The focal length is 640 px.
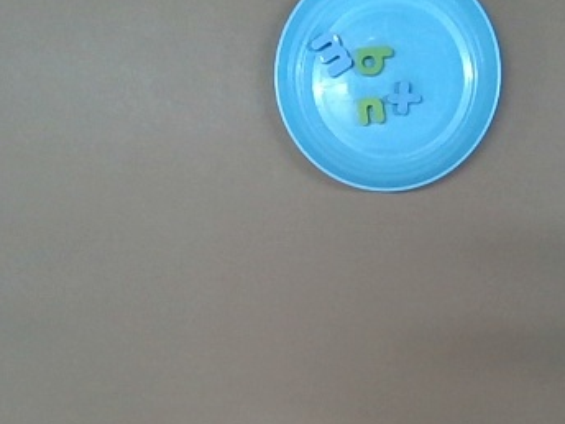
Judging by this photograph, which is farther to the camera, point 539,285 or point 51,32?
point 51,32

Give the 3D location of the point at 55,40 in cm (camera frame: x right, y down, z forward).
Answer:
(-20.7, -15.6, 63.4)

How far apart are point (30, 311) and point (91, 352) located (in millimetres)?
72

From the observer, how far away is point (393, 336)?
2.017ft

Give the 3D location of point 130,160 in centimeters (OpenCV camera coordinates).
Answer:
(-14.2, -4.7, 63.5)

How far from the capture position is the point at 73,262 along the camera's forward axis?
0.653 meters

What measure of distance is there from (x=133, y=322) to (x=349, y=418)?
9.33 inches

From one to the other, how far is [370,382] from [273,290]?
0.441 ft

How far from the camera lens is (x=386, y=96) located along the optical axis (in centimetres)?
58.7

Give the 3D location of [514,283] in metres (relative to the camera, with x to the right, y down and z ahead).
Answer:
(0.225, 0.068, 0.593)

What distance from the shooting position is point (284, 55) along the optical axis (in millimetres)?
585

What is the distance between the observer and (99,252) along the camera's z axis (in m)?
0.649

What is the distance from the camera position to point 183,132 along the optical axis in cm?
62.5

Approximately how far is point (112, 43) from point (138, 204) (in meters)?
0.149

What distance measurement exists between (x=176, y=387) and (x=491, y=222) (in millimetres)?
356

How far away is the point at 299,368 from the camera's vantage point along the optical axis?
2.071 feet

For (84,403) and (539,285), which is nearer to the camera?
(539,285)

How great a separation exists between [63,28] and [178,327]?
298mm

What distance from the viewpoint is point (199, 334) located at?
0.642 meters

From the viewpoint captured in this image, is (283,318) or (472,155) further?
(283,318)

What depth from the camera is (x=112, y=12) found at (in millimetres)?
625
